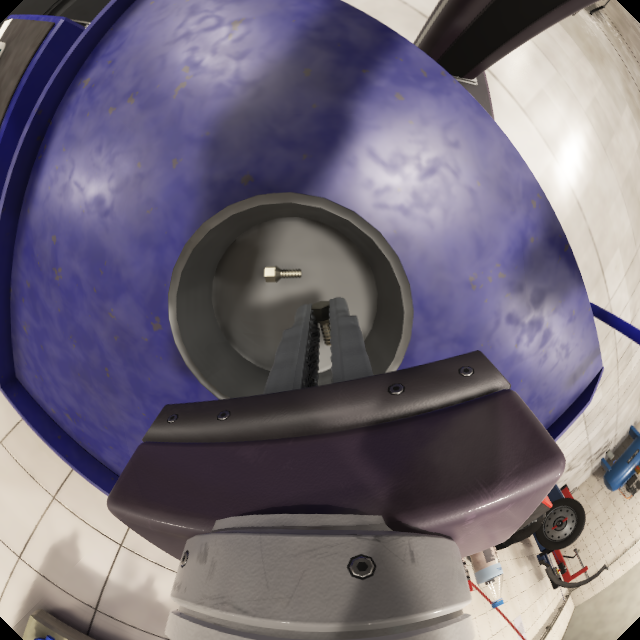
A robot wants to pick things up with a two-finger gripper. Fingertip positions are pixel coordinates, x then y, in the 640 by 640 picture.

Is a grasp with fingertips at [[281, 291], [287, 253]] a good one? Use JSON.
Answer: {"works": true}

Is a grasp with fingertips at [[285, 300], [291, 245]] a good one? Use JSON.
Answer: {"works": true}

